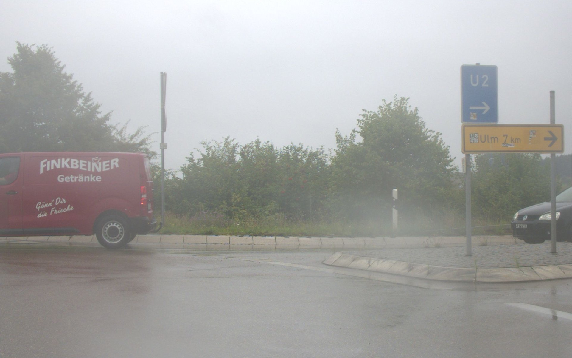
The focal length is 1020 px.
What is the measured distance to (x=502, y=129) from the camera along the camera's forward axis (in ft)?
51.9

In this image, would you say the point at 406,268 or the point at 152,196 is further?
the point at 152,196

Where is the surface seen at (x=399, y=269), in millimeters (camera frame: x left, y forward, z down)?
(-1702, 14997, 1375)

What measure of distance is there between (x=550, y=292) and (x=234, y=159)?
25.3 metres

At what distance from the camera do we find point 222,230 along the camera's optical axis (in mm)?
23250

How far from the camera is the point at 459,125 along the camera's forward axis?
15.9m

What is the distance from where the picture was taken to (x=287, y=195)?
35074 millimetres

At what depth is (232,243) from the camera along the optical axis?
22.4 metres

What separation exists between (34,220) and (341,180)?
550 inches

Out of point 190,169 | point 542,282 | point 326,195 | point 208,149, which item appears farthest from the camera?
point 208,149

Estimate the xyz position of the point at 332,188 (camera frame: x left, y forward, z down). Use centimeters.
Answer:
(-182, 3855, 50)

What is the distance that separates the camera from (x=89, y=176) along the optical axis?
1981 cm

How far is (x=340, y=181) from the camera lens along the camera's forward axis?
104 feet

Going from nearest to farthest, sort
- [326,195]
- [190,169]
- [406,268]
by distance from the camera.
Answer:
1. [406,268]
2. [190,169]
3. [326,195]

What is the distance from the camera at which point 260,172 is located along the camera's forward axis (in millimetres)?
37137

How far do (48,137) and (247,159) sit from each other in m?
10.9

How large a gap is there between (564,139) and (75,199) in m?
9.40

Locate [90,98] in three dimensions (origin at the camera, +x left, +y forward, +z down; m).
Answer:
(5.84, 30.80, -2.30)

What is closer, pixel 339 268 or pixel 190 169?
pixel 339 268

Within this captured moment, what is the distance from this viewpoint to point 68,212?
19.9 metres

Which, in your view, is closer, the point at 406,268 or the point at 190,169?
the point at 406,268

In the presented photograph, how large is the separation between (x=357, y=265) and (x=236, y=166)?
52.5 ft

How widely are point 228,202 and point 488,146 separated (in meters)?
15.9
